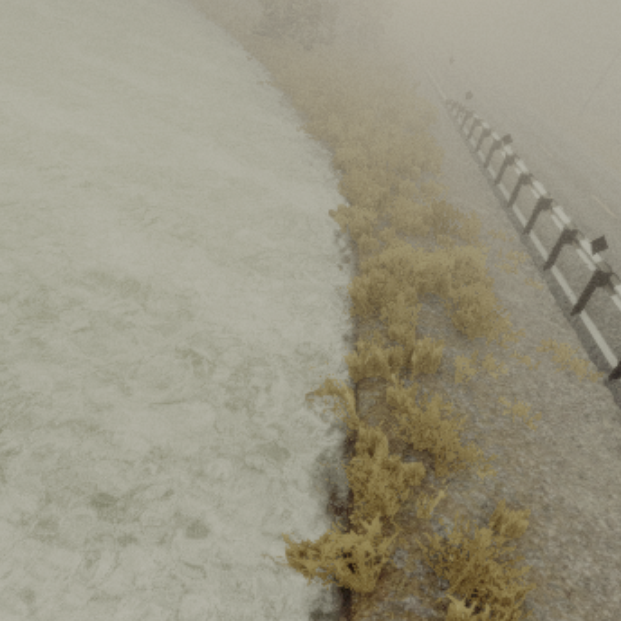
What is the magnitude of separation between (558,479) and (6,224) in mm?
7978

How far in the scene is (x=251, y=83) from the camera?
21.5 m

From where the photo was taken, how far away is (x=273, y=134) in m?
16.4

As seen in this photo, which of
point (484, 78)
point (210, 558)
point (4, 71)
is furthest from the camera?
point (484, 78)

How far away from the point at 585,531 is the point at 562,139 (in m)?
29.5

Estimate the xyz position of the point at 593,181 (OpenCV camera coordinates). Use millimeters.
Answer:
(10455, -4611, 21504)

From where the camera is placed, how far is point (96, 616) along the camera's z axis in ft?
12.7

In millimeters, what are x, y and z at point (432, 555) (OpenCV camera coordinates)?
(931, 1868, 4100)

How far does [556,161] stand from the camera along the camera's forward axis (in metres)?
22.9

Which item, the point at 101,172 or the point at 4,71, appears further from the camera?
the point at 4,71

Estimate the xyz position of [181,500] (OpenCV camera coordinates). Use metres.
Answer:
(-1.11, 1.68, 4.93)

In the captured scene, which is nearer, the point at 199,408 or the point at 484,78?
the point at 199,408

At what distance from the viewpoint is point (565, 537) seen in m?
4.92

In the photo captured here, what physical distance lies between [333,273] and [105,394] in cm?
455

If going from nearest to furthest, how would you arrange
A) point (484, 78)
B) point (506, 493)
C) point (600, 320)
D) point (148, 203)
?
point (506, 493), point (600, 320), point (148, 203), point (484, 78)

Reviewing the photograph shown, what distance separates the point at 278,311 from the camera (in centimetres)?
824

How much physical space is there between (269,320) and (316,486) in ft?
10.3

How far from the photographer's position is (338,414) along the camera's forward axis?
624 centimetres

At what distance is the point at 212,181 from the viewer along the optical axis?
12259mm

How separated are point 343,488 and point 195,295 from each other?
3.98 meters

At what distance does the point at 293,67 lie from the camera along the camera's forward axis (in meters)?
23.2

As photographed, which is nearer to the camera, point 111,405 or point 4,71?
point 111,405
